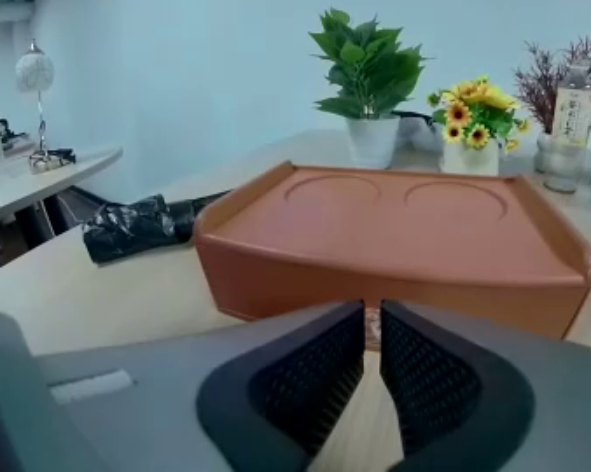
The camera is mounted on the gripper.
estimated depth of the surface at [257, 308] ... 0.205 m
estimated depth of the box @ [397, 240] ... 0.161 m
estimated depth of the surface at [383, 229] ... 0.174 m
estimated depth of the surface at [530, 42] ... 0.414 m
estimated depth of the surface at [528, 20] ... 0.381 m
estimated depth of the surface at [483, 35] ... 0.485 m
